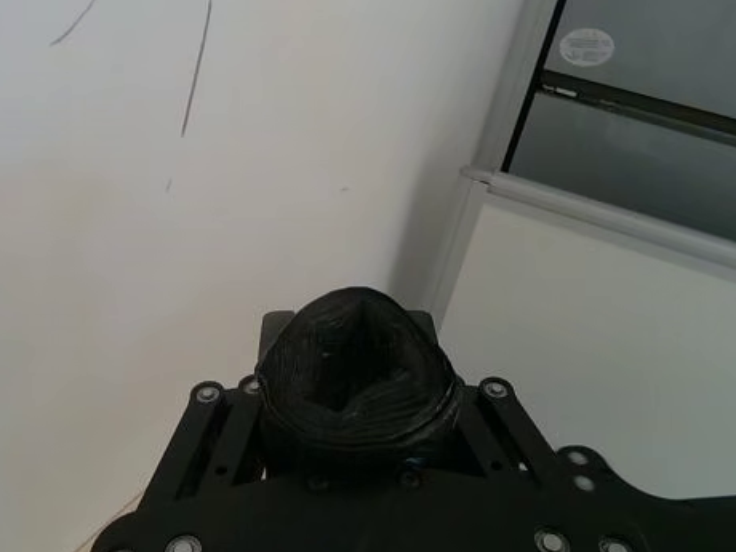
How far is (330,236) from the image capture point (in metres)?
0.56

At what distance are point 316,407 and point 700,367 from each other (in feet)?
2.52

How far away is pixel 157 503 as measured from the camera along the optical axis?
4.97 inches

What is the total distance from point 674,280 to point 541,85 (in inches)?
20.33

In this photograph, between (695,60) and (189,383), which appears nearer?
(189,383)

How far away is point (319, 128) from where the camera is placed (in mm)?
441

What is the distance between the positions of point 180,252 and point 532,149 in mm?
966

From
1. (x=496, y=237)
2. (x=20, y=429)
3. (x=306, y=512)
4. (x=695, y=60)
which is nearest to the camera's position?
(x=306, y=512)

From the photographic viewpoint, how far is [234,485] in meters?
0.14

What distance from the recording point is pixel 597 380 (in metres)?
0.82

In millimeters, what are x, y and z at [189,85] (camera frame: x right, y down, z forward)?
(-81, -87, 282)

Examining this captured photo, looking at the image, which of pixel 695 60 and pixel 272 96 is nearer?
pixel 272 96

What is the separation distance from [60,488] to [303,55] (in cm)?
27.5

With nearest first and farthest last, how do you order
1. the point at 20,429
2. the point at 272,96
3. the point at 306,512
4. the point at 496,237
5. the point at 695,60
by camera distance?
the point at 306,512 < the point at 20,429 < the point at 272,96 < the point at 496,237 < the point at 695,60

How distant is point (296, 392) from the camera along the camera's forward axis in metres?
0.14

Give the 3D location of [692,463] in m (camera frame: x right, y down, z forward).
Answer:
(0.407, 0.236, 0.812)

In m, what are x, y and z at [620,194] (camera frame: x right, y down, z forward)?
(0.456, -0.148, 1.173)

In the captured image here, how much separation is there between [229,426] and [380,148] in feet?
1.53

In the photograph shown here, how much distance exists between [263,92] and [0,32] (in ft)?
0.57

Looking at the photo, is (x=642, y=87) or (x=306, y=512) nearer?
(x=306, y=512)

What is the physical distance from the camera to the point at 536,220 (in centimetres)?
79.6

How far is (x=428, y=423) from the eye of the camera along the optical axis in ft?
0.46

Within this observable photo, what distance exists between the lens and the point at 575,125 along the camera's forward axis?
1.15 meters
